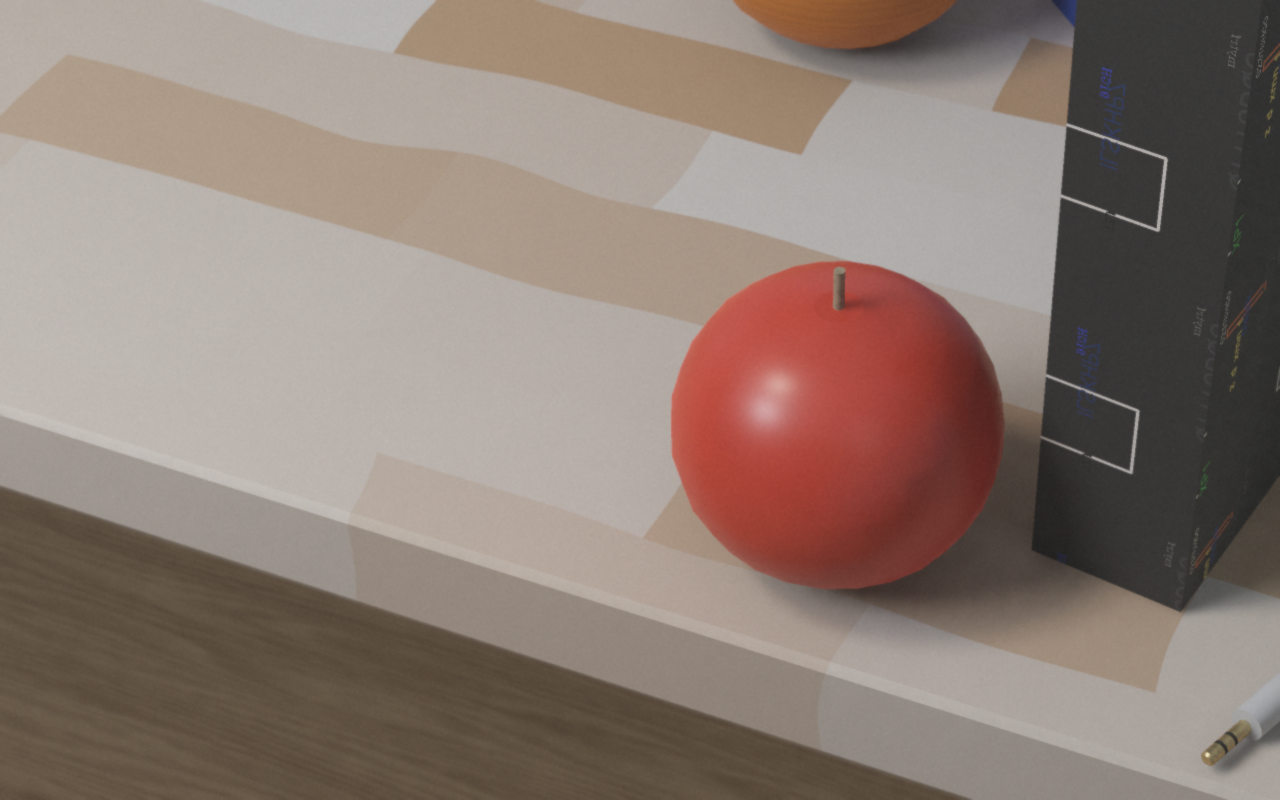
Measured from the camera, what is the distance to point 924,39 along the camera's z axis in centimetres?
82.6

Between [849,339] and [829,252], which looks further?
[829,252]

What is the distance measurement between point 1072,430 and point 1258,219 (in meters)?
0.070

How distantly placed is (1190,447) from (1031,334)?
0.111 meters

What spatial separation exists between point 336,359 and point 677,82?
0.476 ft

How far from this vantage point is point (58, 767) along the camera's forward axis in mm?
1705

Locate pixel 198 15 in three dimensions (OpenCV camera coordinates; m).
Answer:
(-0.129, -0.112, 0.847)

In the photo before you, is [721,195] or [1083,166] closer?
[1083,166]

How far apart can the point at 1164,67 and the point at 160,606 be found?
1.313m

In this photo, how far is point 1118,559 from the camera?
655 mm

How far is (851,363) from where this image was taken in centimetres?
62.0

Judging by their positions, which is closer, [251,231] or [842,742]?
[842,742]

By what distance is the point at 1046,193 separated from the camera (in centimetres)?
77.1

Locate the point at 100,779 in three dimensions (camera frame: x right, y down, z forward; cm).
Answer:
(-31.6, 22.2, 169.7)

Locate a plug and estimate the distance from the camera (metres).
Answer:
(1248,721), 0.622 metres

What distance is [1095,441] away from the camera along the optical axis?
0.637 meters

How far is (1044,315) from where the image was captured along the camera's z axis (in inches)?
28.87

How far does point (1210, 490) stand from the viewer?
63.7 centimetres
